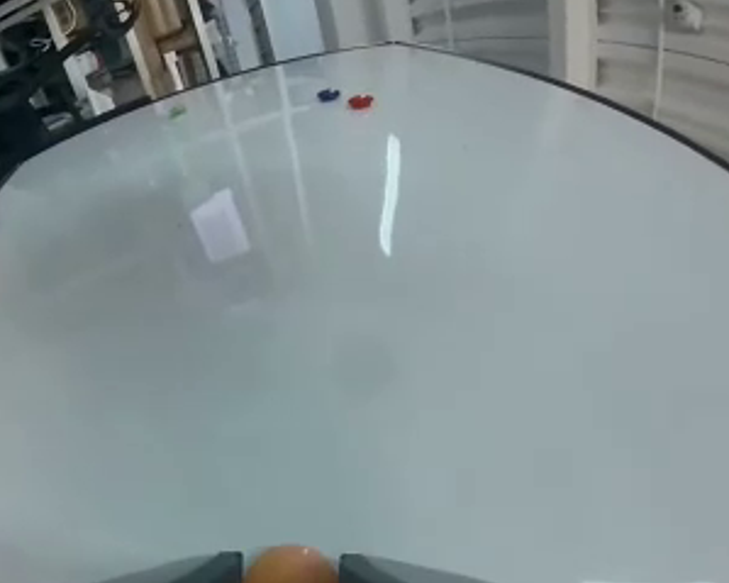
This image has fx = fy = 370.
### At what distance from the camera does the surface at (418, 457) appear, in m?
roughly 0.124 m

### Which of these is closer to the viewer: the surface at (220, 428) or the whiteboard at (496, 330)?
the surface at (220, 428)

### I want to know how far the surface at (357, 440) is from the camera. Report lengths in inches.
roughly 5.1 in

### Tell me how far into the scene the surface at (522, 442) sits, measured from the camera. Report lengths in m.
roughly 0.127 m

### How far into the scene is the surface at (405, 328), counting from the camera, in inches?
roughly 6.7 in

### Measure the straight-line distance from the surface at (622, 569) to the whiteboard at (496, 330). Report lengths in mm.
roughly 108 mm

